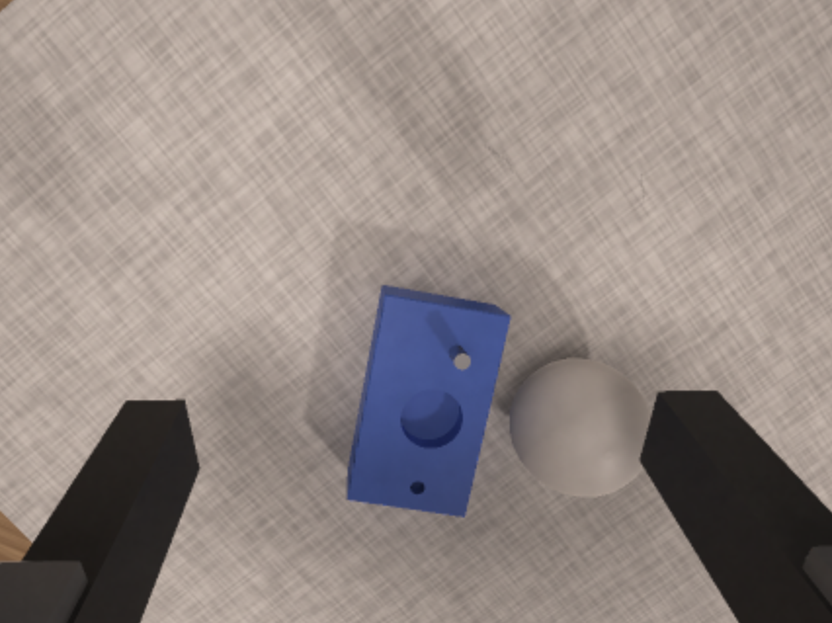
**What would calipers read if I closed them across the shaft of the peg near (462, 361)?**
0.2 inches

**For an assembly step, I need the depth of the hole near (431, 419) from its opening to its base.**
0.3 inches

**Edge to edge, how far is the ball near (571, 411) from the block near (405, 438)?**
0.3 inches

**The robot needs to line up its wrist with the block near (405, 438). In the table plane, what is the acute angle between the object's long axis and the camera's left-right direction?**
79°

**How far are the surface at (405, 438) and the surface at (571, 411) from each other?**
2.0 inches

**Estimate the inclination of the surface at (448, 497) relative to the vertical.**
90°

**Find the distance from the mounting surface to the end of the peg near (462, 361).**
0.4 inches

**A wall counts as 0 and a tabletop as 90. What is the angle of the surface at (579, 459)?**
68°

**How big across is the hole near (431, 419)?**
0.8 inches

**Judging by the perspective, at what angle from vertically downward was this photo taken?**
12°

